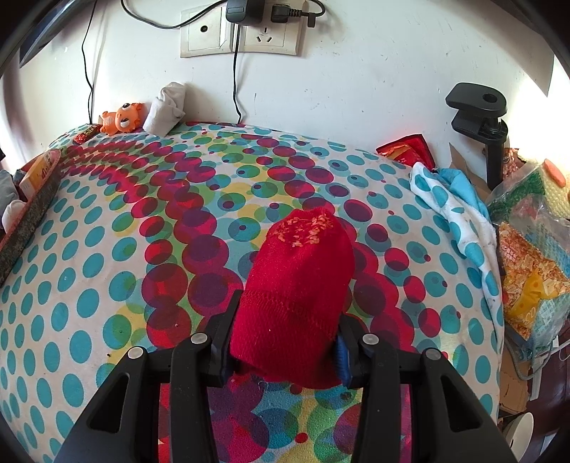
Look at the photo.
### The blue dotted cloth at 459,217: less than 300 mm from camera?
Yes.

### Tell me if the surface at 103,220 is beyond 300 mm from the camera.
No.

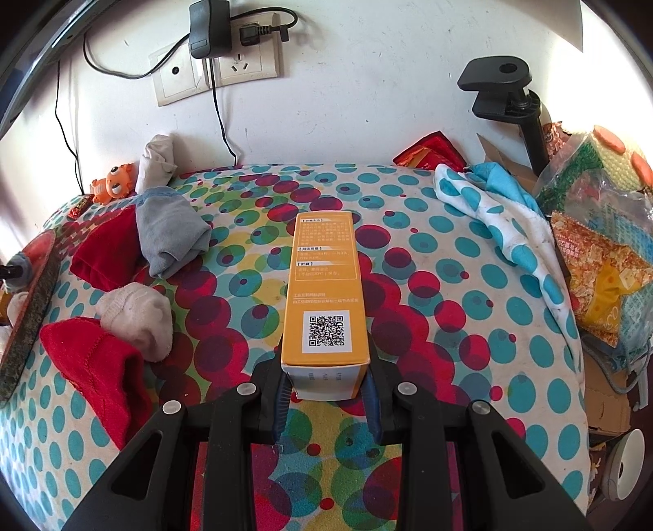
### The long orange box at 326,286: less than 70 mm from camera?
No.

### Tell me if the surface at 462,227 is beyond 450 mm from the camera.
No.

